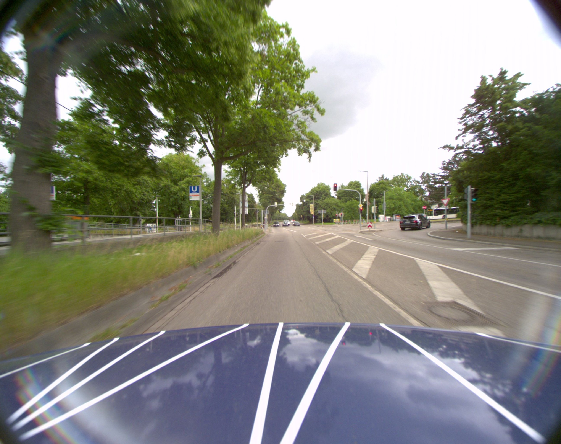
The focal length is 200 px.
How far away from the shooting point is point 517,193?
1139 cm

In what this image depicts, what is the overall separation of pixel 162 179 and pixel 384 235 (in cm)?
1789

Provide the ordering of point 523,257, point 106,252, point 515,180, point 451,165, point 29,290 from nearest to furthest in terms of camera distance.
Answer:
1. point 29,290
2. point 106,252
3. point 523,257
4. point 515,180
5. point 451,165

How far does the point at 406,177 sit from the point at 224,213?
65.7 metres

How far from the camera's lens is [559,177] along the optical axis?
30.1 ft

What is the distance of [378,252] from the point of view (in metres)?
9.43

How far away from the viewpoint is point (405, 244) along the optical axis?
12310mm

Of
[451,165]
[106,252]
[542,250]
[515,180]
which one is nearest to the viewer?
[106,252]

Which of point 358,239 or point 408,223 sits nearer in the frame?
point 358,239

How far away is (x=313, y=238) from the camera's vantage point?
17071 millimetres

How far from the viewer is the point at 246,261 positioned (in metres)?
8.58

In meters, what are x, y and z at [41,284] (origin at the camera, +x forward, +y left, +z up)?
(2.88, 3.51, -0.88)

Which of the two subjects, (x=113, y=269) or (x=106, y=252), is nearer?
(x=113, y=269)

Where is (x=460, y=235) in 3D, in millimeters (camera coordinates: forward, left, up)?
(14422, -13054, -867)

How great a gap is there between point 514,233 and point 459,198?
20.1ft

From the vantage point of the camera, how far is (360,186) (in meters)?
73.7

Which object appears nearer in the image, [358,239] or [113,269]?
[113,269]

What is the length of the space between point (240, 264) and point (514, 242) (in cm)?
1418

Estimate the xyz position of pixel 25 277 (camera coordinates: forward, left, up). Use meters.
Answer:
(2.78, 3.62, -0.76)

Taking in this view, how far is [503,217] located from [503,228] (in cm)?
79

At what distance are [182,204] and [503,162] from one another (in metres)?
36.9

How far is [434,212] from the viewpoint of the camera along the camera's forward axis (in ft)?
165

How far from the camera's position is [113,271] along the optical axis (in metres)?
3.26
